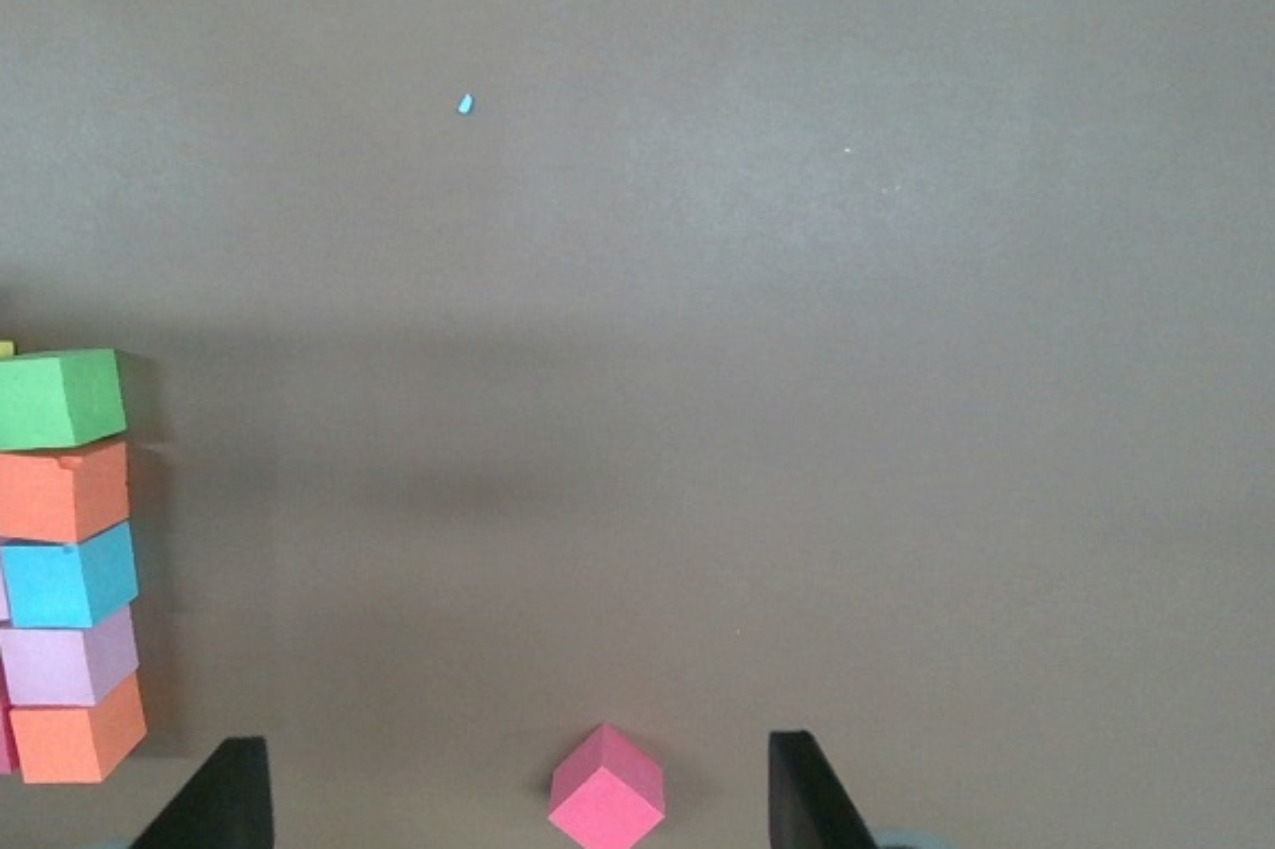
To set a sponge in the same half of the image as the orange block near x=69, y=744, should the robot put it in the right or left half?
Left
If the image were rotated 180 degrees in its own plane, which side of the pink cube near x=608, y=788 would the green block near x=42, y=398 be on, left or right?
Right
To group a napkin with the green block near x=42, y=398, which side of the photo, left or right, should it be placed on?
Left
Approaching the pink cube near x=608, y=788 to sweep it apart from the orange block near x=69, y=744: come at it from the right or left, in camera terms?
Left
